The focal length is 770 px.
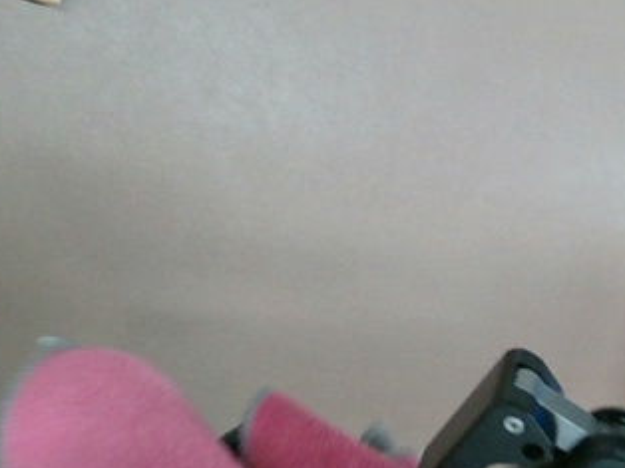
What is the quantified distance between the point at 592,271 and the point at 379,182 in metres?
0.308

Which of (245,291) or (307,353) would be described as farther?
(307,353)

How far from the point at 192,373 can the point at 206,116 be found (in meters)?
0.184

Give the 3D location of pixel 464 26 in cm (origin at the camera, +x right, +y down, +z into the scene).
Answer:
(12.9, -17.4, 65.0)

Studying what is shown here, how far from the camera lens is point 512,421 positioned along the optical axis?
0.696 feet

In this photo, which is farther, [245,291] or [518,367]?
[245,291]

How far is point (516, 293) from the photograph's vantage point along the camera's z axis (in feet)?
2.434

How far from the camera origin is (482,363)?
73.5 cm

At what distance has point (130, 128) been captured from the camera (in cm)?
52.3

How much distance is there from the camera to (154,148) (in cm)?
53.3

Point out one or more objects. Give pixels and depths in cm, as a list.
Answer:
- cloth (178,451): 19.1 cm

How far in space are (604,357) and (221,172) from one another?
515mm

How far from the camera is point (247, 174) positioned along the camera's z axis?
57.1 cm

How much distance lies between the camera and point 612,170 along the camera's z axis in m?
0.786

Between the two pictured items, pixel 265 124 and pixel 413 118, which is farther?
pixel 413 118

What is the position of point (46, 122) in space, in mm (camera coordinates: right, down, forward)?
(-159, -67, 497)

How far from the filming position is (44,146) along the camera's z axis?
0.499 meters

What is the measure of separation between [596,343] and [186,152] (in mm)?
521
